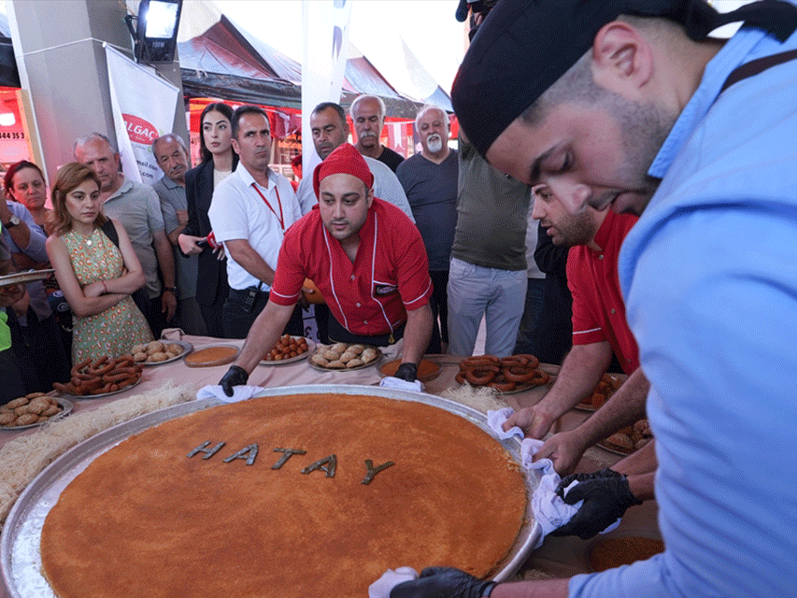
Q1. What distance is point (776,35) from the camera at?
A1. 0.86 m

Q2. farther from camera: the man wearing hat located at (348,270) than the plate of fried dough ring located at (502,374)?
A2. yes

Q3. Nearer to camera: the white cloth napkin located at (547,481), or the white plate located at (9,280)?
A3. the white cloth napkin

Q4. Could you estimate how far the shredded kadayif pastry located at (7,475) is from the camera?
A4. 1.68 m

